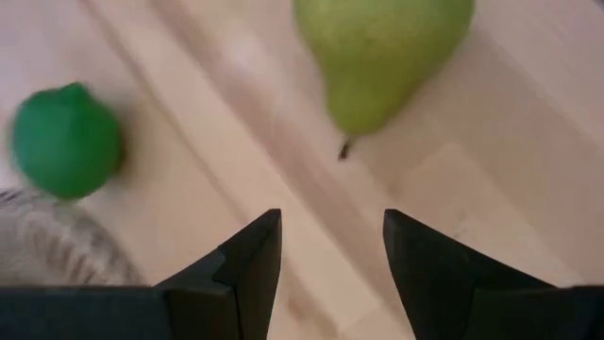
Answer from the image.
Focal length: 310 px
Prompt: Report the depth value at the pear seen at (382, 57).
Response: ~5.1 inches

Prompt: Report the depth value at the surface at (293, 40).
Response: ~7.9 inches

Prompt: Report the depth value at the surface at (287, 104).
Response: ~8.0 inches

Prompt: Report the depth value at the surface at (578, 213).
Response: ~6.1 inches

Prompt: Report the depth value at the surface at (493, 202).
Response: ~6.6 inches

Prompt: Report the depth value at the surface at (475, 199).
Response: ~6.7 inches

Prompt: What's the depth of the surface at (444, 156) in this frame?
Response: ~6.9 inches

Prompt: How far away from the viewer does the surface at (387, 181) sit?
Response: ~7.3 inches

